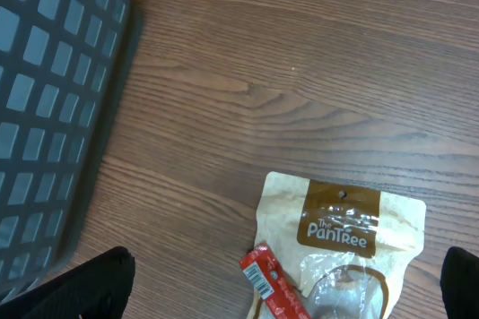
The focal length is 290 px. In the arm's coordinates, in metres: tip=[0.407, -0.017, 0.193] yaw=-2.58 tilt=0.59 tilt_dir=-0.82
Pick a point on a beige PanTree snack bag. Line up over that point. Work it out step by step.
Beige PanTree snack bag: at (340, 231)
Going straight down, the gripper lands at: (306, 218)
Gap right in the image ≈ 0.033 m
Gap up in the image ≈ -0.011 m
Image right, in the arm's axes = (cos(yaw), sin(yaw)) = (cos(-2.58), sin(-2.58)) = (-0.846, -0.533)
Image up, in the arm's axes = (-sin(yaw), cos(yaw)) = (0.533, -0.846)
Move = gap right × image right + gap up × image up = 0.033 × (-0.846, -0.533) + (-0.011) × (0.533, -0.846) = (-0.034, -0.008) m
Goal = tip + move = (0.407, -0.017) + (-0.034, -0.008) = (0.373, -0.025) m
Distance to move = √((-0.034)² + (-0.008)²) = 0.035 m
Lined up already (within 0.02 m)? 0.035 ≥ 0.02, so no
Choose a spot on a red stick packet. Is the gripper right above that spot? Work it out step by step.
Red stick packet: at (260, 266)
Going straight down, the gripper lands at: (306, 218)
Gap right in the image ≈ -0.043 m
Gap up in the image ≈ -0.045 m
Image right, in the arm's axes = (cos(yaw), sin(yaw)) = (cos(-2.58), sin(-2.58)) = (-0.846, -0.533)
Image up, in the arm's axes = (-sin(yaw), cos(yaw)) = (0.533, -0.846)
Move = gap right × image right + gap up × image up = -0.043 × (-0.846, -0.533) + (-0.045) × (0.533, -0.846) = (0.012, 0.061) m
Goal = tip + move = (0.407, -0.017) + (0.012, 0.061) = (0.419, 0.044) m
Distance to move = √(0.012² + 0.061²) = 0.062 m
Lined up (within 0.02 m)? 0.062 ≥ 0.02, so no
